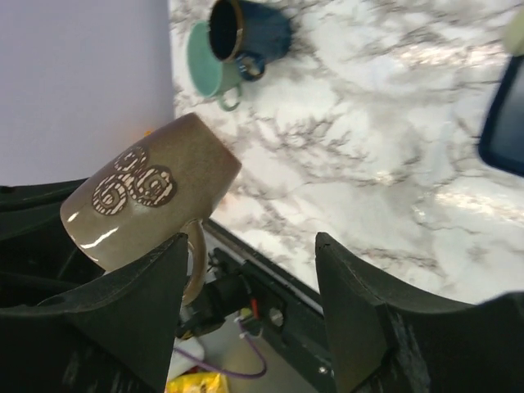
Tell the distance of the fingers tips to the mug at column 155, row 192. I need it in centimetres.
Answer: 5.3 cm, roughly.
Tell the distance of the fingers tips to the green cup at column 210, row 77. I need it in centimetres.
Answer: 36.7 cm, roughly.
